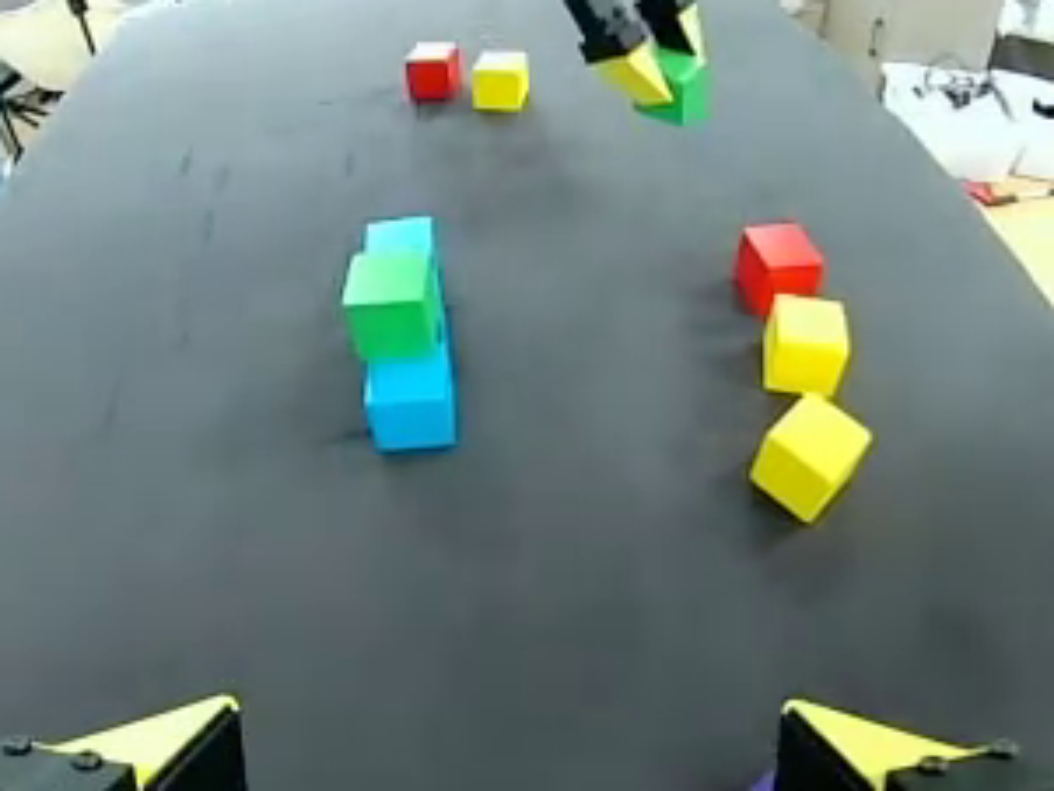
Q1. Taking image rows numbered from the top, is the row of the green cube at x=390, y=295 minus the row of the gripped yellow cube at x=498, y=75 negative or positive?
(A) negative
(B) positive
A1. (B)

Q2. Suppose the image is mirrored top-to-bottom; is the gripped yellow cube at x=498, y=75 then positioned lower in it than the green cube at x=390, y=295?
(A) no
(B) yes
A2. (B)

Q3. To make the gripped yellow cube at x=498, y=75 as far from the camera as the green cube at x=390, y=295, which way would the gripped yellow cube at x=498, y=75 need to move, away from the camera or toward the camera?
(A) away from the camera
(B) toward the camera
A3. (B)

